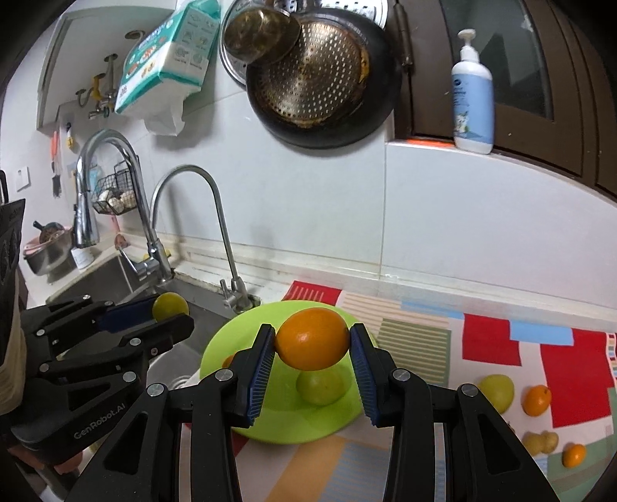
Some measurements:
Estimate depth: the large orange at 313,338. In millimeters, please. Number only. 107
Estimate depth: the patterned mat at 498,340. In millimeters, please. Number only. 259
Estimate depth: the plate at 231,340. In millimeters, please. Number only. 304
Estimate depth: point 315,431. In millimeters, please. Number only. 188
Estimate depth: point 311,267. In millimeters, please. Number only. 415
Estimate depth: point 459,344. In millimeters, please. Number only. 276
